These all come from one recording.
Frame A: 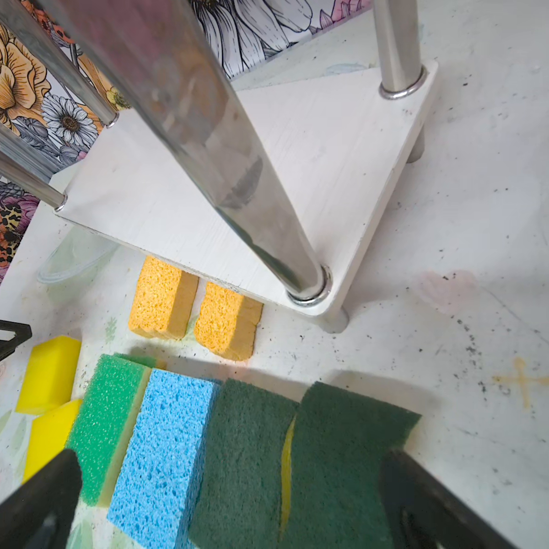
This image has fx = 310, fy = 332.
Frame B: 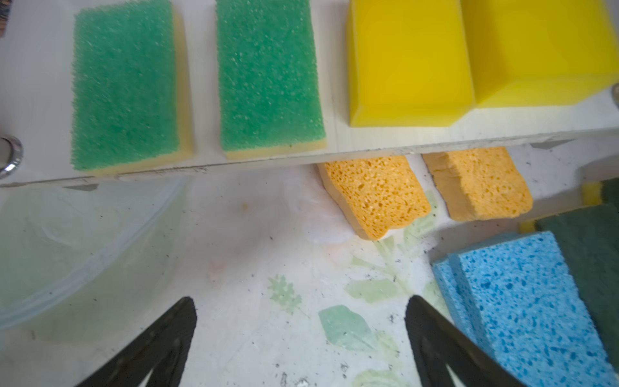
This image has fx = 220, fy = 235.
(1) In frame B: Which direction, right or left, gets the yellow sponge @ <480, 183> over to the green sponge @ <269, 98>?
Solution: left
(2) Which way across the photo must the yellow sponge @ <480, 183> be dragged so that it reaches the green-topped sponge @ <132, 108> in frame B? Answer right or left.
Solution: left
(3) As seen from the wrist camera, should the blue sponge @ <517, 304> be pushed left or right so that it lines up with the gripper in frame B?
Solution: left
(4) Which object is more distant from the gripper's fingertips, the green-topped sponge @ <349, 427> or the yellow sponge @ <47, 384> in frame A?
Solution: the yellow sponge
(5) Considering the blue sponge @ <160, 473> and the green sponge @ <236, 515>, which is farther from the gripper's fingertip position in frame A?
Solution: the blue sponge
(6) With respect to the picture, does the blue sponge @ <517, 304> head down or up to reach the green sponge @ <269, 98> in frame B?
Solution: up
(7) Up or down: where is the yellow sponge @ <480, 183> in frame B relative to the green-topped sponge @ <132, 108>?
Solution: down
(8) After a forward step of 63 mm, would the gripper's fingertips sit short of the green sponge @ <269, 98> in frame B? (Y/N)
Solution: Y
